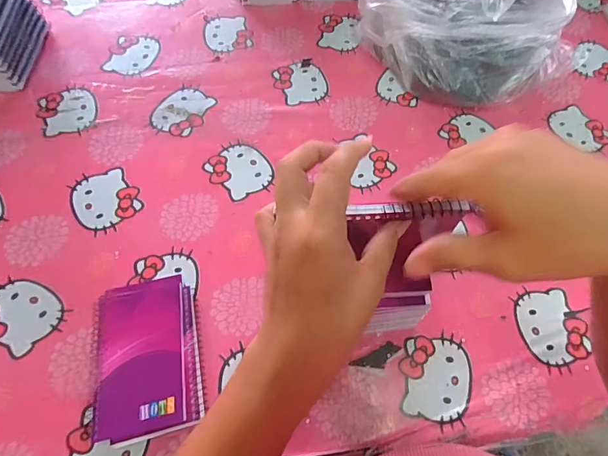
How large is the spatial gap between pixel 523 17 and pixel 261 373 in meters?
0.518

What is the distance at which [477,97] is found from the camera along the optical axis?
514mm

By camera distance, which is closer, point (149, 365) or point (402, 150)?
point (149, 365)

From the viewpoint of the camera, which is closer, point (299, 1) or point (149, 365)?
point (149, 365)

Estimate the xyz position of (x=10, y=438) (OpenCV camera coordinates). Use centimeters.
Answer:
(-26.6, 19.0, 42.3)

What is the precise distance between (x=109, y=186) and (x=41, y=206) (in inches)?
2.99

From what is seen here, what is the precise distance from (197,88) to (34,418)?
0.421 m

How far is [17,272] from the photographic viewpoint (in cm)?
49.1

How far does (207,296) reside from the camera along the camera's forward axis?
18.24 inches

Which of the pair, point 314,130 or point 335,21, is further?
point 335,21

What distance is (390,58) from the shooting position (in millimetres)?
572

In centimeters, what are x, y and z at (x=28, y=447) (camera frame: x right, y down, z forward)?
(-24.8, 19.8, 42.1)

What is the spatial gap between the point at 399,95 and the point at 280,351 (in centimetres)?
45.0

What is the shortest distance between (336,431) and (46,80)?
0.598m

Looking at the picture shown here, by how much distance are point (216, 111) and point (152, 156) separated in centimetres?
10.4

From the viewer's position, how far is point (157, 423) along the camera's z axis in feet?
1.341

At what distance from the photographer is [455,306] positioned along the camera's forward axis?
1.444ft

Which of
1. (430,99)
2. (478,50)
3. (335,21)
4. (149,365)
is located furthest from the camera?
(335,21)

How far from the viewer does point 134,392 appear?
41.3 cm

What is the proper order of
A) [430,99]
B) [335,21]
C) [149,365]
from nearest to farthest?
[149,365], [430,99], [335,21]

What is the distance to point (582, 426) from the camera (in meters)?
0.386

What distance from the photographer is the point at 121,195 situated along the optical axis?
51.9cm

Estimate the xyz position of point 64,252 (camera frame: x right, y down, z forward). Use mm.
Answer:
(-268, 24, 494)
